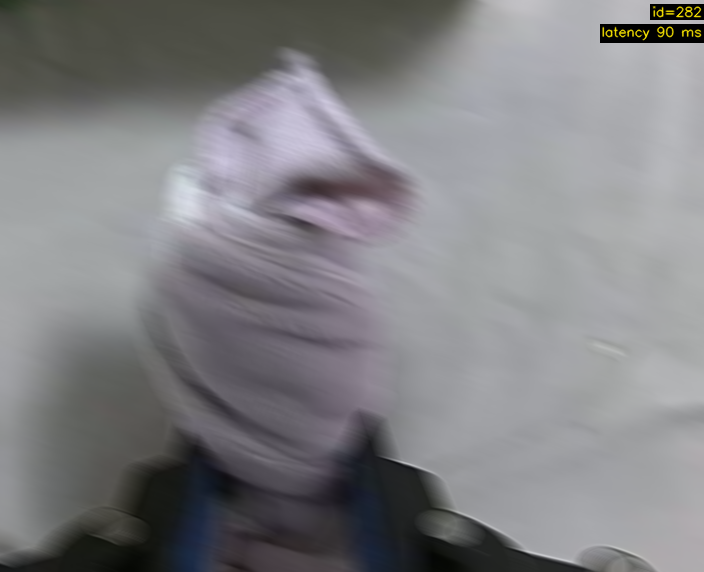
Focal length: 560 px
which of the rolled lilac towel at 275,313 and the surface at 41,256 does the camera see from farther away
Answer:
surface at 41,256
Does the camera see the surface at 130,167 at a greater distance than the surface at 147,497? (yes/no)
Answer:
yes
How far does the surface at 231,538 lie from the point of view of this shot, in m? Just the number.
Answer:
0.105
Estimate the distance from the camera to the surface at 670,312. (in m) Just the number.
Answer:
0.155
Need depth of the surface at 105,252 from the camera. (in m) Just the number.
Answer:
0.154
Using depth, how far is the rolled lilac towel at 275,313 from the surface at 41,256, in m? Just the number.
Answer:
0.105
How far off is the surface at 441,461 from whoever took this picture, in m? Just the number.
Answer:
0.159
